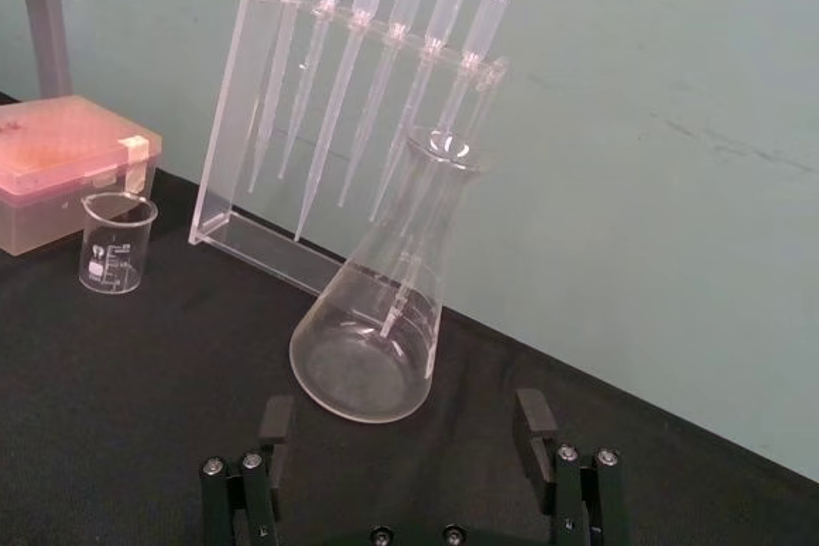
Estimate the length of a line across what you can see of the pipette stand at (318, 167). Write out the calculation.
Physical span ~ 18.4 cm
Endpoints: (277, 276), (376, 19)
Span in the image = sqrt((376 - 277)**2 + (276 - 19)**2) = 275 px
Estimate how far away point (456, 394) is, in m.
0.344
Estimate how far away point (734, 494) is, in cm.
34.6
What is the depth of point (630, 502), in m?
0.311
